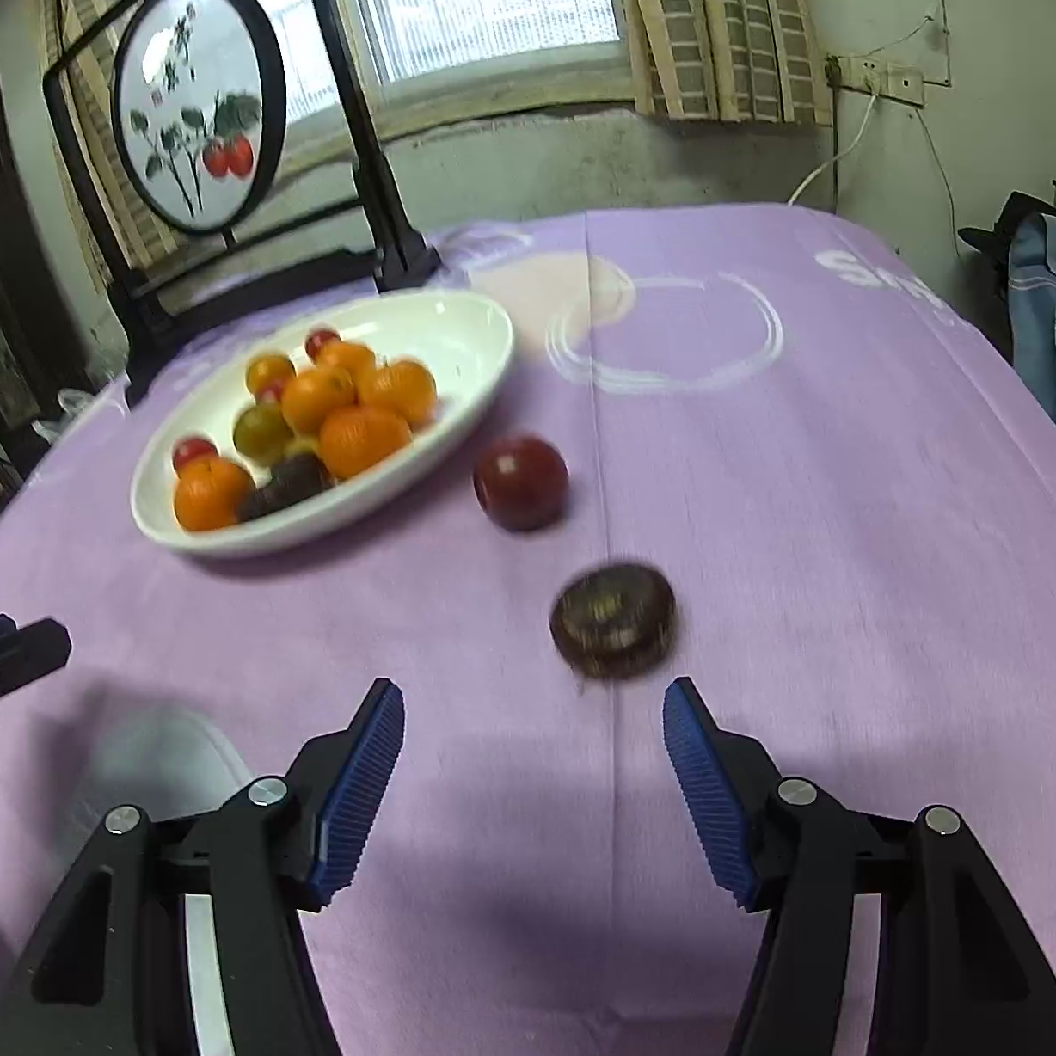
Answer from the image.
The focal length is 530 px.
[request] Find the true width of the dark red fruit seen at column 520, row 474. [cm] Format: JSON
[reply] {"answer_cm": 3.7}
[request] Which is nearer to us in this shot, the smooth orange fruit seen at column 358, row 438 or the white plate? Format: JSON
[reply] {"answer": "smooth orange fruit"}
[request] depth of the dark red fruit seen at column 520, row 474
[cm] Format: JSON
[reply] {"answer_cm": 20.3}
